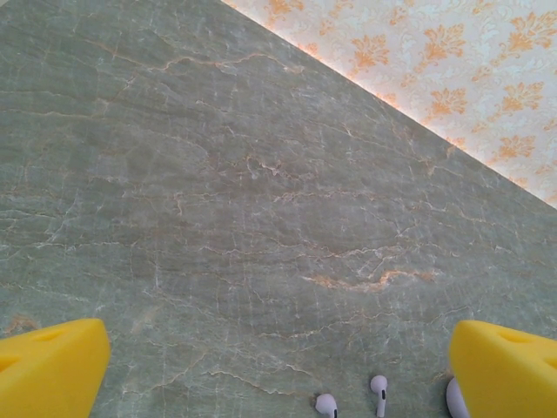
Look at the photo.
Straight-line distance, pixel (54, 367) to pixel (282, 134) in meters? Roughly is fine.
~0.35 m
What's the distance to pixel (372, 199) from the camera position in meters? Roughly is fine.
~0.41 m
does pixel (282, 134) exceed 0.8 m in distance from the camera
(yes/no)
No
Give me the range from the camera to pixel (144, 344). Answer in meters. Roughly is fine.
~0.25 m
ok so pixel (55, 185) and pixel (240, 74), which one is further away from the camera in this shot
Pixel (240, 74)
What distance separates pixel (54, 367) from the camera in meters? Roughly is fine.
~0.07 m
Say the depth of pixel (483, 393). Answer in meters. Roughly is fine.
~0.08 m
